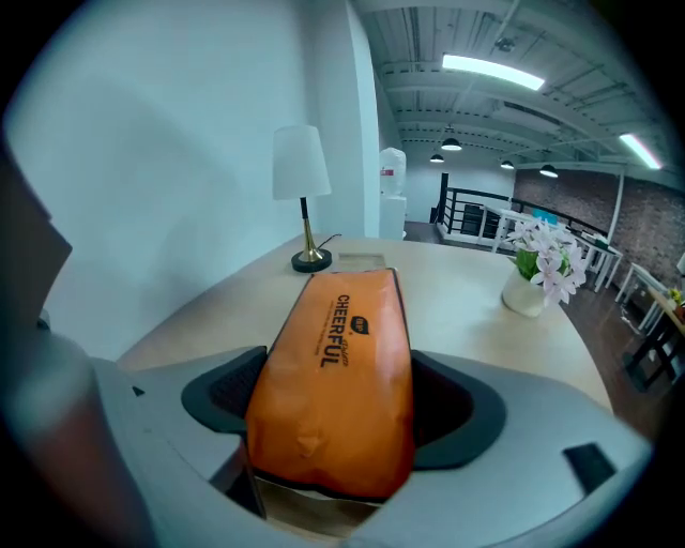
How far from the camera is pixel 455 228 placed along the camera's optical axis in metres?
2.744

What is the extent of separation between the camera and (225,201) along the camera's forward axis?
16.73 inches

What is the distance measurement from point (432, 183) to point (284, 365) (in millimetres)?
5354

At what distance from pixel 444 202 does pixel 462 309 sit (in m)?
3.679

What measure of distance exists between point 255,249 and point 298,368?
0.596 m

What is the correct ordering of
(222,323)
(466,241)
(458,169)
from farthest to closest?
1. (458,169)
2. (466,241)
3. (222,323)

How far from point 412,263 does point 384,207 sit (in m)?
1.144

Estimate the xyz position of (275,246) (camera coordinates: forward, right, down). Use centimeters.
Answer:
(67.1, -28.6, -11.3)

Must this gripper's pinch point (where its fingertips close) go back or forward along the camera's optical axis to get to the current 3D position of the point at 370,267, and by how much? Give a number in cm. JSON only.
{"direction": "forward", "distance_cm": 22.8}

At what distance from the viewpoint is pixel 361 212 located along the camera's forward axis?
0.957m

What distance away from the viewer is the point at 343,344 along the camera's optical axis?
0.308 feet

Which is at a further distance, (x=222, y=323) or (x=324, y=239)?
(x=324, y=239)

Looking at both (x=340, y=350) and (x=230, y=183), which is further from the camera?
(x=230, y=183)

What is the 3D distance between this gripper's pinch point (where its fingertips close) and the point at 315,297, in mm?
40

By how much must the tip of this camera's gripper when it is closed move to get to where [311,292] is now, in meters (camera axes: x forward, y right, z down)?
(0.021, -0.017, -0.037)

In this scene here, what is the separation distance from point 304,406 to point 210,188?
22.49 inches

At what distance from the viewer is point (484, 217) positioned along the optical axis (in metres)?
2.146

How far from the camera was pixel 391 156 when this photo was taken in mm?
1242

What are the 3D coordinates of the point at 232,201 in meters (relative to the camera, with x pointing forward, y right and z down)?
(0.448, -0.356, -0.233)

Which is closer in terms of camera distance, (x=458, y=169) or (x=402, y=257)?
(x=402, y=257)

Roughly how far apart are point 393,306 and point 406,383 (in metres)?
0.051

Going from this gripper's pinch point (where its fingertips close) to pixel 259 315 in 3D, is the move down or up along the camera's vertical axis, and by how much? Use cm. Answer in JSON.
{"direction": "down", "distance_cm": 4.0}

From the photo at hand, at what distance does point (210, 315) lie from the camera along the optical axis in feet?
1.053

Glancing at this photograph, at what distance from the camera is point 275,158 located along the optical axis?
327 mm

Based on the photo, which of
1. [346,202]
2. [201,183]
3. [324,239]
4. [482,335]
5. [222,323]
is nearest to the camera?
[482,335]

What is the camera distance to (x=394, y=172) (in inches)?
52.04

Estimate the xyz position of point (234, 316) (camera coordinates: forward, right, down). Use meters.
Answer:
(0.320, -0.240, 0.099)
